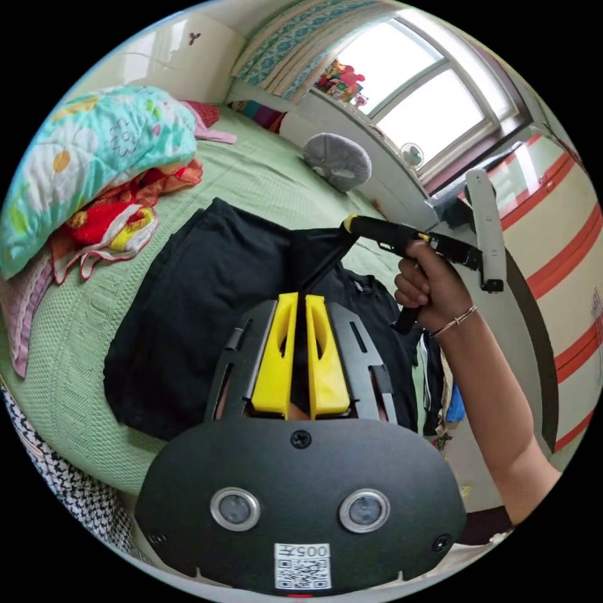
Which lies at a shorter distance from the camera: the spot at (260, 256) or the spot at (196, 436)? spot at (196, 436)
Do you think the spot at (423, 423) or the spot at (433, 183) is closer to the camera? spot at (423, 423)
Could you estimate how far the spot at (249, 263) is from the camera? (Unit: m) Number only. 0.309
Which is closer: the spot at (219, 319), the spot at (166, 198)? spot at (219, 319)
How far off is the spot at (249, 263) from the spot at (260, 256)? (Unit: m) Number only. 0.032
